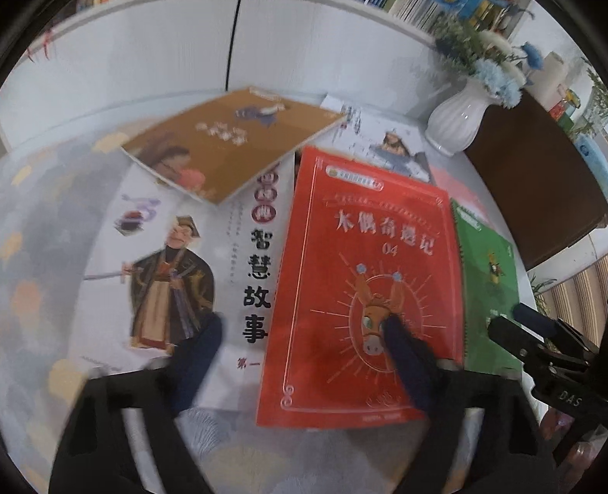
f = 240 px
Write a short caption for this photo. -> Chinese storybooks spread out near a flower vase
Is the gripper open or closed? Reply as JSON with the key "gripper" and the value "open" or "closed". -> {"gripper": "open"}
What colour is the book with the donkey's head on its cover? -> Red
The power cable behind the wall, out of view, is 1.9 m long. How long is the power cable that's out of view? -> 1.9 m
So how far away from us is the red book seen at (365, 287) in this picture, in m? Just the number. -> 0.166
